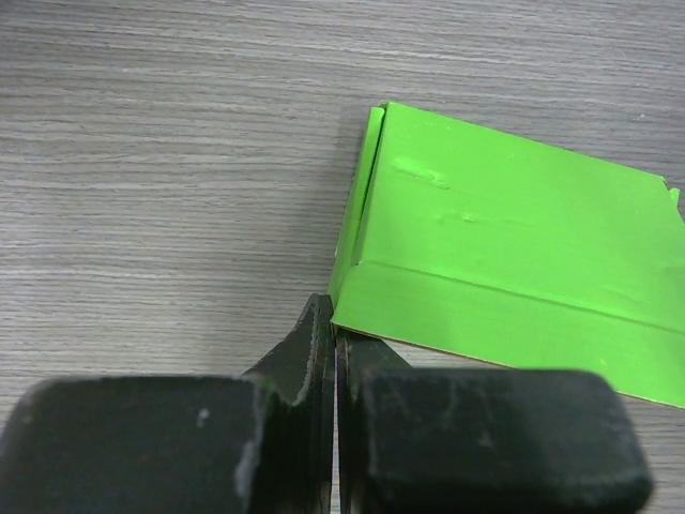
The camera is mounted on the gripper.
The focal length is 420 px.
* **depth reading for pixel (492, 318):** 0.111m
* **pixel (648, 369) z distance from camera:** 0.109m
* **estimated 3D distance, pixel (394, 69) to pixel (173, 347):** 0.155m
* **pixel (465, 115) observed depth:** 0.191m
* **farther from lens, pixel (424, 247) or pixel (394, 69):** pixel (394, 69)
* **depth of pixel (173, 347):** 0.173m
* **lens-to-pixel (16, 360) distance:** 0.167m
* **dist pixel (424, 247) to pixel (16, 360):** 0.167m
